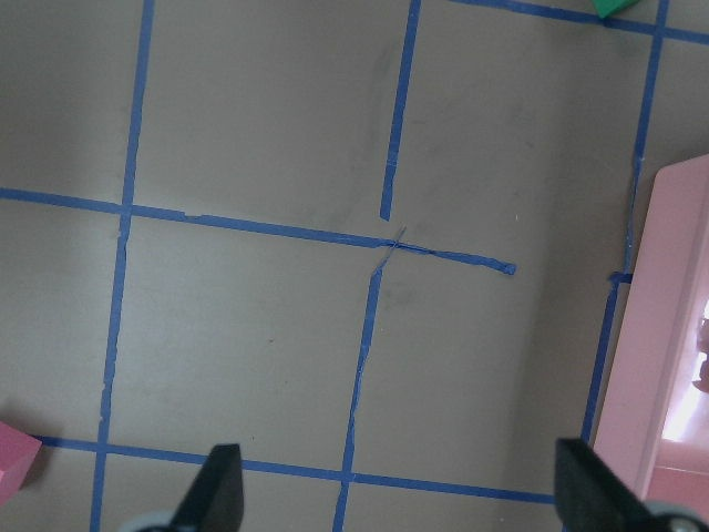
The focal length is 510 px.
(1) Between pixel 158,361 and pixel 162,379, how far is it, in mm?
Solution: Approx. 18 mm
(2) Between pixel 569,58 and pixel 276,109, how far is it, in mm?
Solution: Approx. 282 mm
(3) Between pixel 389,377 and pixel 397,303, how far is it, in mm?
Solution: Approx. 75 mm
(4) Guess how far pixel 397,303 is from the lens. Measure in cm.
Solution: Approx. 50.4 cm
